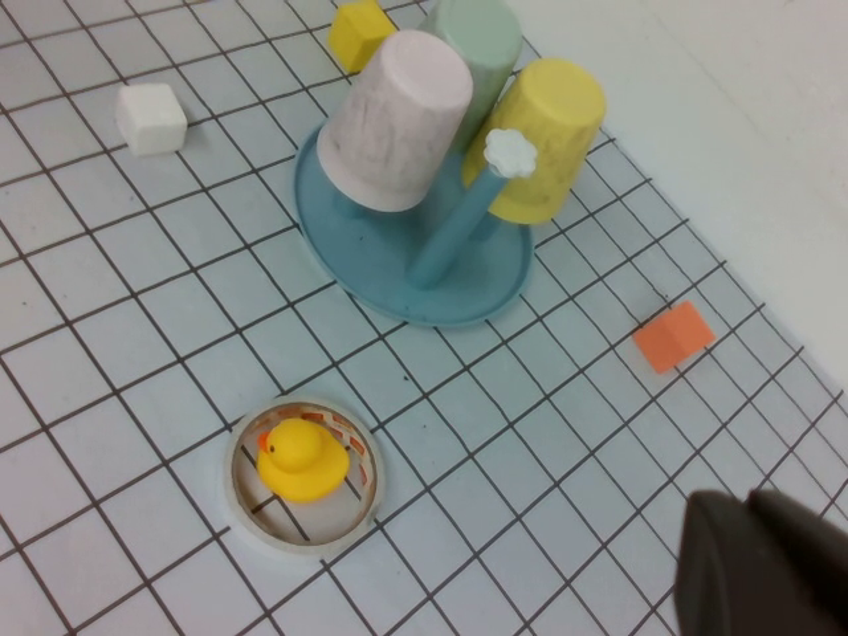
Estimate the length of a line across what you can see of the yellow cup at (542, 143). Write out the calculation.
Real size ≈ 6.6 cm
Edges: (489, 117), (582, 163)
Apparent size = √((582 − 489)² + (163 − 117)²) = 104 px
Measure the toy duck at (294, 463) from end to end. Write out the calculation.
Real size ≈ 4.5 cm
Edges: (269, 489), (328, 431)
Apparent size = √((328 − 269)² + (489 − 431)²) = 83 px
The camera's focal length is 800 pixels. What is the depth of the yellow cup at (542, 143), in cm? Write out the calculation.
Distance from the camera = focal length × real size ÷ apparent size = 800 × 6.6 ÷ 104 = 50.8 cm
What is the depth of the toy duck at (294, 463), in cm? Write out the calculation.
Distance from the camera = focal length × real size ÷ apparent size = 800 × 4.5 ÷ 83 = 43.4 cm
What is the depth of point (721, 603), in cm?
8.7
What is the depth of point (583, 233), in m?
0.654
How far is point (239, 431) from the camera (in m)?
0.442
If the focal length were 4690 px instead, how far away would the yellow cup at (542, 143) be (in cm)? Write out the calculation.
Distance from the camera = focal length × real size ÷ apparent size = 4690 × 6.6 ÷ 104 = 297.6 cm
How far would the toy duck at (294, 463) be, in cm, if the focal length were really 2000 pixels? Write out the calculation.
Distance from the camera = focal length × real size ÷ apparent size = 2000 × 4.5 ÷ 83 = 108.4 cm
